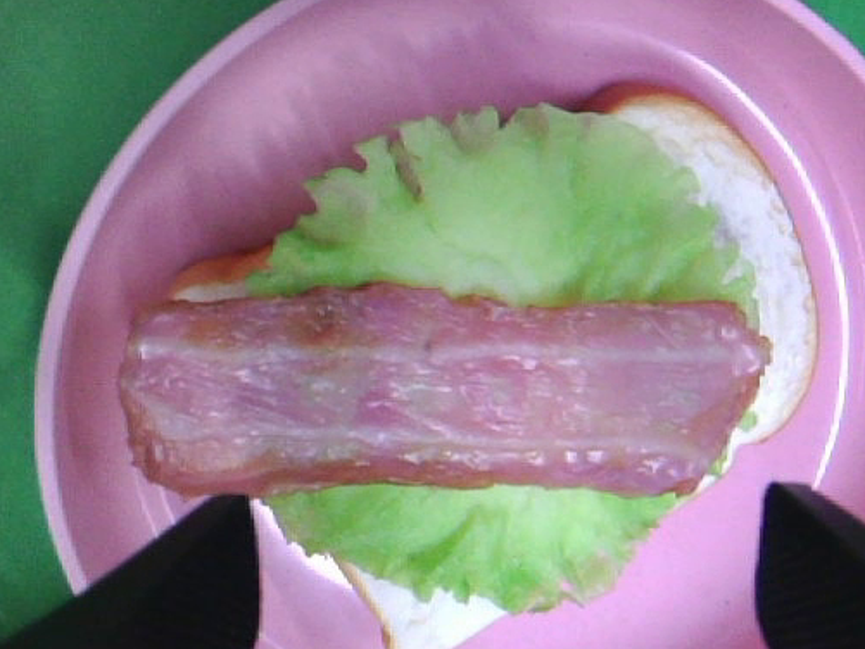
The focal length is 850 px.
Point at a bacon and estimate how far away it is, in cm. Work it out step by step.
Pixel: (375, 384)
Opposite edges: (121, 390), (757, 388)
Span in the image = sqrt((757 - 121)^2 + (390 - 388)^2) = 636 px
True span ≈ 13.5 cm
Depth = focal length * true span / span in the image = 850 * 13.5 / 636 = 18.0 cm
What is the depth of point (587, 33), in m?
0.19
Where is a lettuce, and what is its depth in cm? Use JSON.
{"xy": [555, 206], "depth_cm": 18.2}
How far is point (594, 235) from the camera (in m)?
0.18
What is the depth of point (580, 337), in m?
0.18
